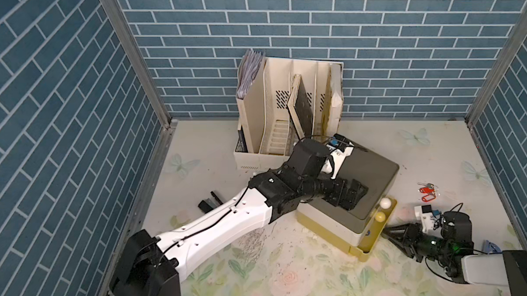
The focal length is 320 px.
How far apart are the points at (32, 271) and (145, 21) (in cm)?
70.6
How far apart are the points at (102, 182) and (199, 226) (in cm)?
57.8
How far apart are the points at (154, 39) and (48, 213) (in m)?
0.578
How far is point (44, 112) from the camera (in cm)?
68.6
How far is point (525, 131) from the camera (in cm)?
98.1
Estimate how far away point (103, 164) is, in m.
0.891
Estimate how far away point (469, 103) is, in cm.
123.2
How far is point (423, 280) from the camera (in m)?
0.859
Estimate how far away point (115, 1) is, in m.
0.904
